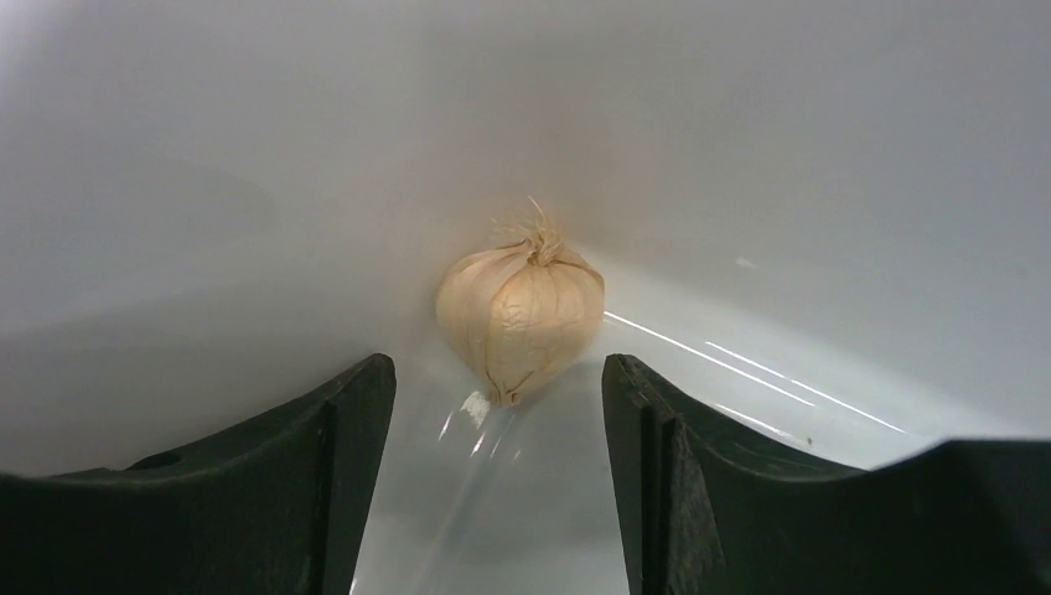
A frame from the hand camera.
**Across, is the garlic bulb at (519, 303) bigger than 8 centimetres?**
No

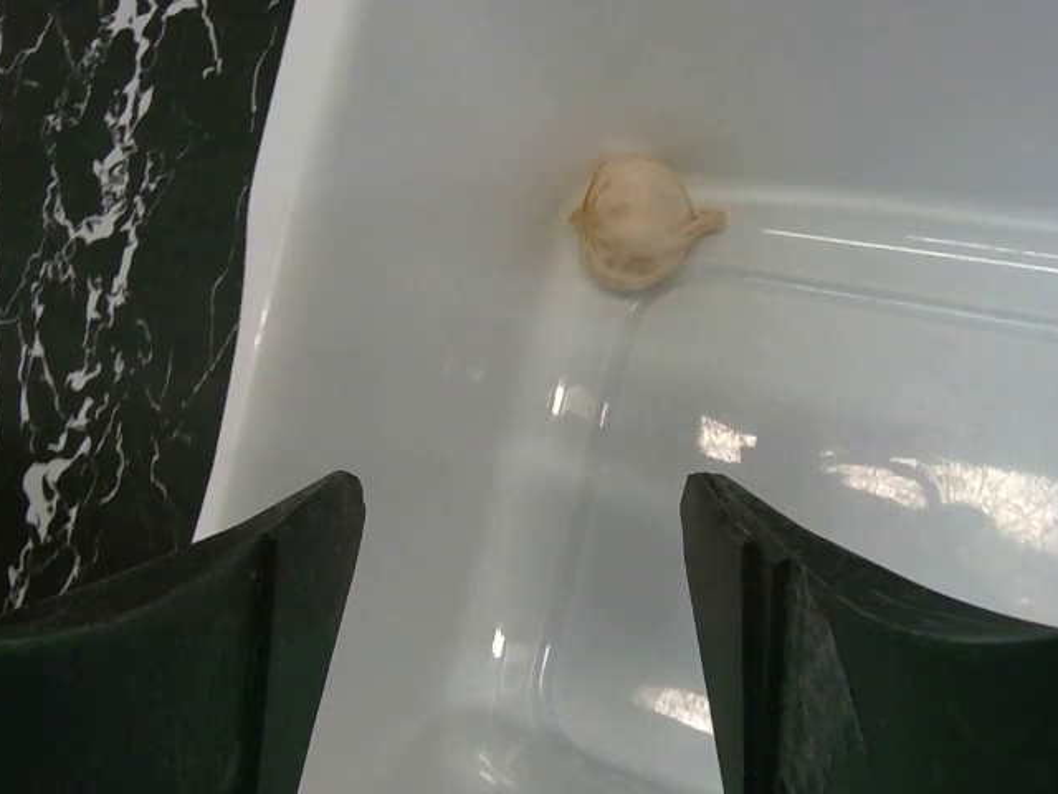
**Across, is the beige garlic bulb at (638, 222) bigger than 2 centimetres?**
Yes

